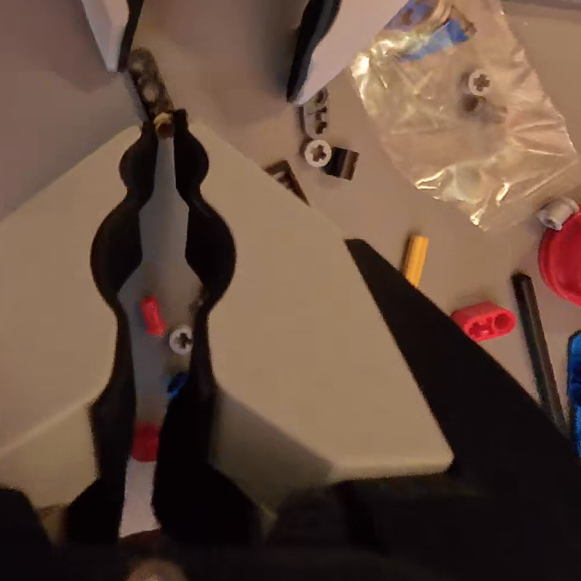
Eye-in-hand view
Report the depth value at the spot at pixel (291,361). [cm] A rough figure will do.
about 8 centimeters
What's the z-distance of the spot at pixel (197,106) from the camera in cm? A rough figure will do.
about 15 centimeters
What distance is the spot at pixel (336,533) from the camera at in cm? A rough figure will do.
about 6 centimeters
